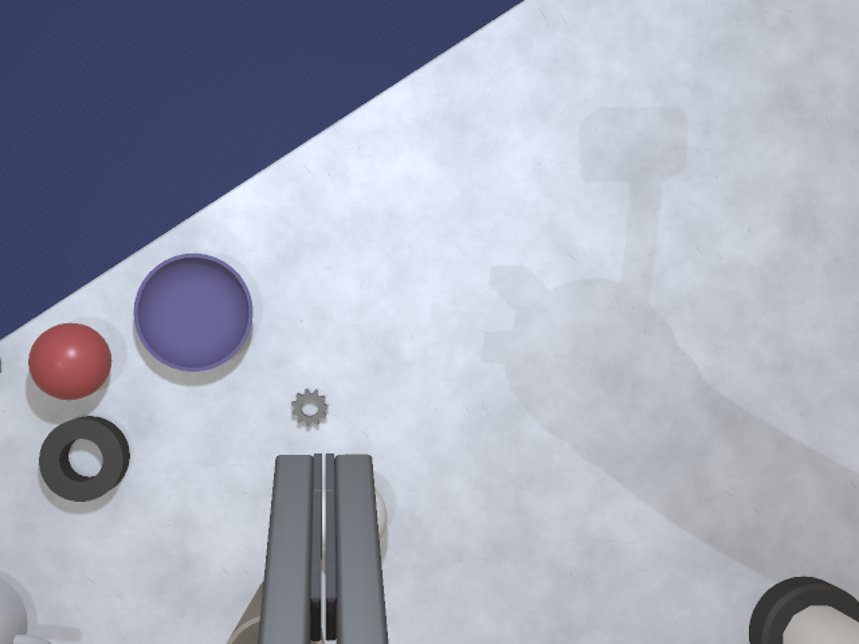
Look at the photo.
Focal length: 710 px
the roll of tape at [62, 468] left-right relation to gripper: left
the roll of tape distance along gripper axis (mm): 302
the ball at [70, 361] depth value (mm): 494
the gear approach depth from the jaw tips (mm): 326
